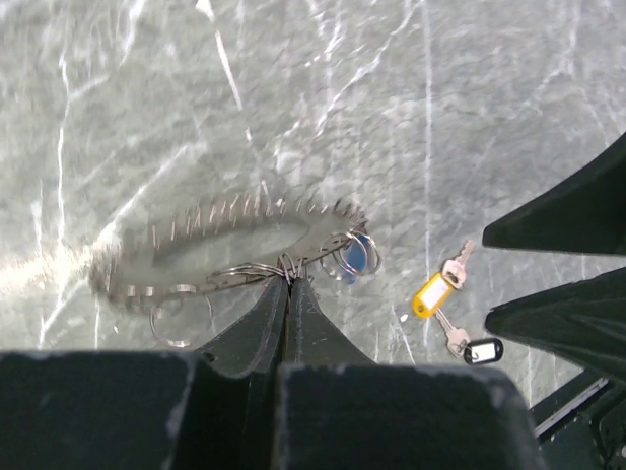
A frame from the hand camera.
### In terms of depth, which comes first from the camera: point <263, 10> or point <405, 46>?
Point <263, 10> is closest.

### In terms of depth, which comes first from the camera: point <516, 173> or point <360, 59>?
Point <360, 59> is closest.

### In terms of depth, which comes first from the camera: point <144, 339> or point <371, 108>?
Point <144, 339> is closest.

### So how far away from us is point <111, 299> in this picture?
It's 250 mm away.

